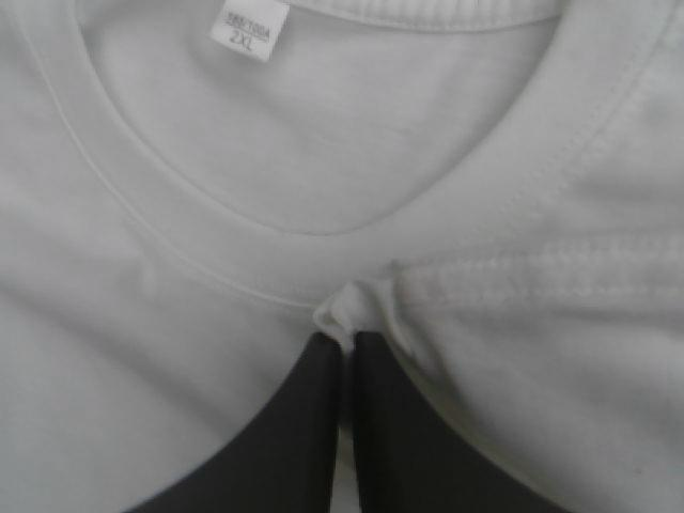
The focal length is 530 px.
What depth does the camera see pixel (648,77) at? Roughly is fine.
Approximately 12 cm.

How far is pixel (184,117) from me, looking through this camera? Roughly is fine.
I'd say 15 cm.

Quick one: depth of pixel (506,28)? Roughly is fine.
The camera is 12 cm from pixel (506,28).

What's the distance between pixel (497,435) and pixel (19,96)? Roughly is fine.
Just about 17 cm.

Depth-wise, which is further back, pixel (648,109) or pixel (19,96)?
I think pixel (19,96).

